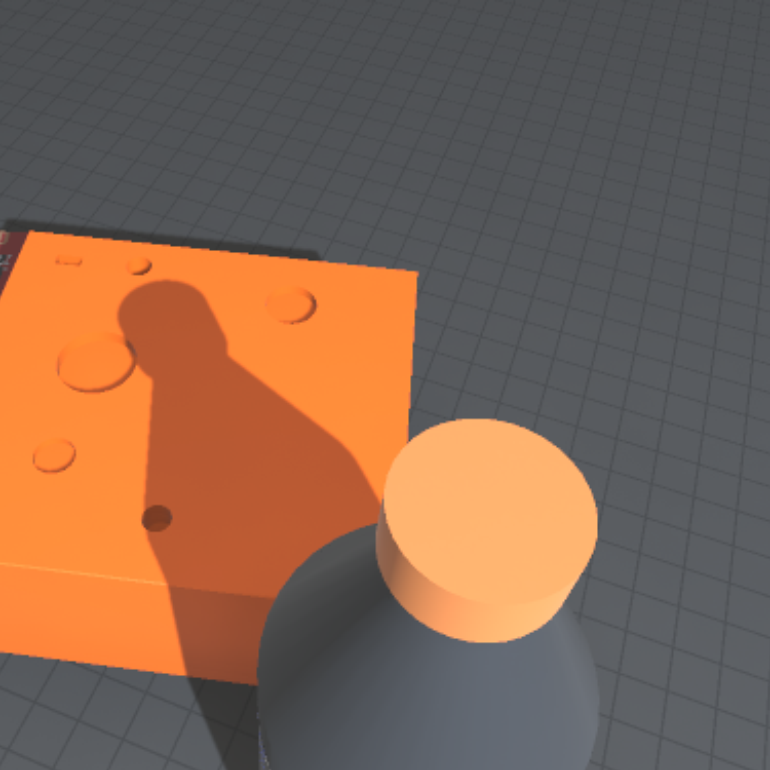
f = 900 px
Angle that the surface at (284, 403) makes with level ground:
0 degrees
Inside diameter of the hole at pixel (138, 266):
10 millimetres
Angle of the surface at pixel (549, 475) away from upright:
90 degrees
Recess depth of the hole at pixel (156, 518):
11 millimetres
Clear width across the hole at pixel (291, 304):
19 millimetres
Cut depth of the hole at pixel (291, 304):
4 millimetres
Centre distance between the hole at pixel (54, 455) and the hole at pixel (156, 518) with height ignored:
42 millimetres
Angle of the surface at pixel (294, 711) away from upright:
26 degrees
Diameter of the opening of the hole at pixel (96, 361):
28 millimetres
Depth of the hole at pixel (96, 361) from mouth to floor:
5 millimetres
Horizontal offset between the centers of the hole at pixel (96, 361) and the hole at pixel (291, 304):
74 millimetres
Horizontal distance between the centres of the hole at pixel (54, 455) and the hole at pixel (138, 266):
88 millimetres
